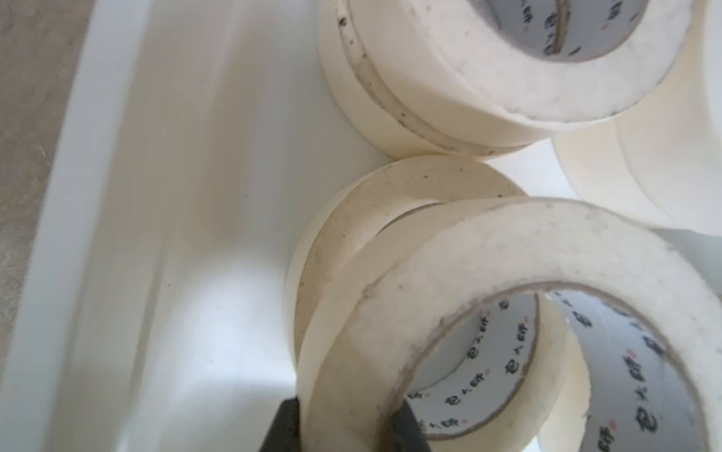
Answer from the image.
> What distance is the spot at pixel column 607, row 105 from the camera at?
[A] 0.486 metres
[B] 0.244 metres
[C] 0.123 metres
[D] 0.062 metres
[C] 0.123 metres
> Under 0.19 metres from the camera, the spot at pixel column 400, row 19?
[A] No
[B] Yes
[B] Yes
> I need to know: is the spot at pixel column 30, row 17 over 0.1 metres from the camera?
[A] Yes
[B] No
[A] Yes
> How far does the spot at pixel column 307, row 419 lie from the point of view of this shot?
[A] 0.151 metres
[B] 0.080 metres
[B] 0.080 metres
